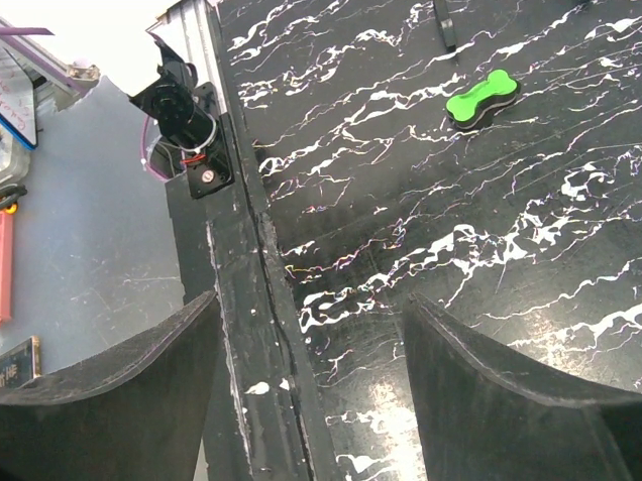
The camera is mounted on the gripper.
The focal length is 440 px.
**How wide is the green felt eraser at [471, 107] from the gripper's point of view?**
about 3.8 centimetres

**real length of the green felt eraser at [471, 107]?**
about 7.6 centimetres

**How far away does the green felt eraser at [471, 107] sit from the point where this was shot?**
about 48.2 centimetres

